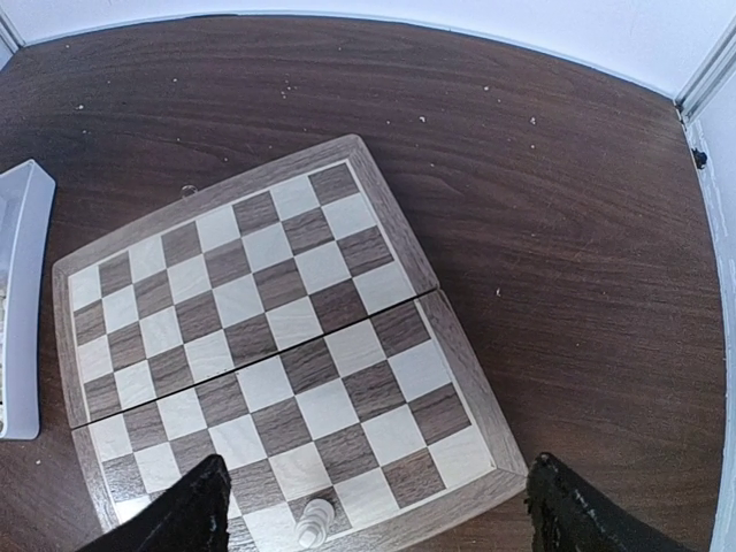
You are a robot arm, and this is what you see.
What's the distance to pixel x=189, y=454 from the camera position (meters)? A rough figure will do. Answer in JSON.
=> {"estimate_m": 0.21}
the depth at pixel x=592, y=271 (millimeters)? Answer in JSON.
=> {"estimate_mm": 287}
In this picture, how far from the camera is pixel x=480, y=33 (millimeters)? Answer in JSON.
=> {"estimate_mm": 407}
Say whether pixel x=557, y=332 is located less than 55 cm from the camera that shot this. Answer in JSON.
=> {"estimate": true}
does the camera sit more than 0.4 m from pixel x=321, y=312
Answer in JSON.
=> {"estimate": false}
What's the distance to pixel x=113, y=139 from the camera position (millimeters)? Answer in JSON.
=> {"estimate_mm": 336}
